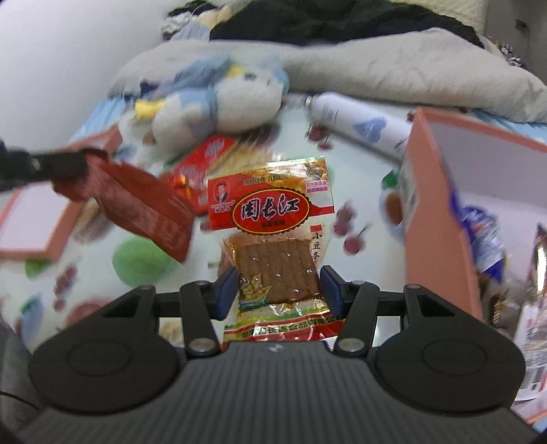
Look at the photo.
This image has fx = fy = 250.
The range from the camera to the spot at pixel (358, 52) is 46.2 cm.
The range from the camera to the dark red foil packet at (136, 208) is 16.9 cm.
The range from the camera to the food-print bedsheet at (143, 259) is 27.6 cm.
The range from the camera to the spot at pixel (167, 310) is 8.3 cm.
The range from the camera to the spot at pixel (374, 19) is 51.6 cm.
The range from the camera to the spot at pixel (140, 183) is 17.0 cm.
